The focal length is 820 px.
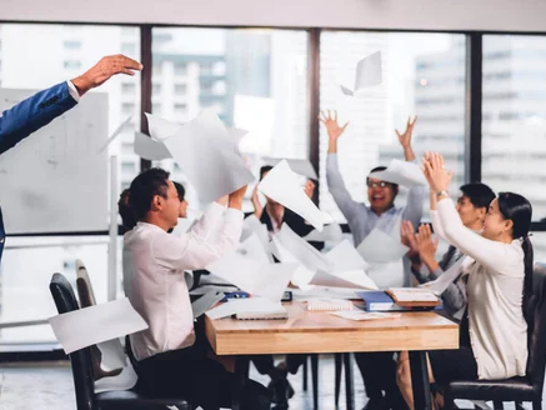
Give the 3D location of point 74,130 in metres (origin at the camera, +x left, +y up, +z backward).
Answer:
(1.24, 0.46, -5.07)

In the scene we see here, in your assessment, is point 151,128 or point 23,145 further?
point 23,145

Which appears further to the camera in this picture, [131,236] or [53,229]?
[53,229]

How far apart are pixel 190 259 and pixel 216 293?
720 mm

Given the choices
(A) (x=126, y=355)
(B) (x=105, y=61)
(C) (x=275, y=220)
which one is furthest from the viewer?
(C) (x=275, y=220)

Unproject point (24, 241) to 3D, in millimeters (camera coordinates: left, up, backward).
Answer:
(1606, -238, -5269)

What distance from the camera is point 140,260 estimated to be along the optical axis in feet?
9.34

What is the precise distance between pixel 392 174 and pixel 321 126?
5.74 feet

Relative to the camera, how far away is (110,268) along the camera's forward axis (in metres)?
5.23

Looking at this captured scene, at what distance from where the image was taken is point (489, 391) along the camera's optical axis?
292 cm

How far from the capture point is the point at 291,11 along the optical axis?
5380 mm

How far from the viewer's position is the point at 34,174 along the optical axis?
5.03 m

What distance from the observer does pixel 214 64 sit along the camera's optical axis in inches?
214

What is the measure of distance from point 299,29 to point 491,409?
109 inches

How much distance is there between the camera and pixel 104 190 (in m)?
5.14

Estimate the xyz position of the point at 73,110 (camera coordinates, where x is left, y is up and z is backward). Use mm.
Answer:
(1233, 582, -5033)

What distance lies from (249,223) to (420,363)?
105cm

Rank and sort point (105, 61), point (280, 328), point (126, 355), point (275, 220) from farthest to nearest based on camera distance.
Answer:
point (275, 220) > point (126, 355) > point (280, 328) > point (105, 61)

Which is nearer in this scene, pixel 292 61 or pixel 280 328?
pixel 280 328

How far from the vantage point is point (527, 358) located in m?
2.97

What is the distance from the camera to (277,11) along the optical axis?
5364 millimetres

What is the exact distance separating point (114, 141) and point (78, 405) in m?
2.84

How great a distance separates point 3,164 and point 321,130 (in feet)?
6.80
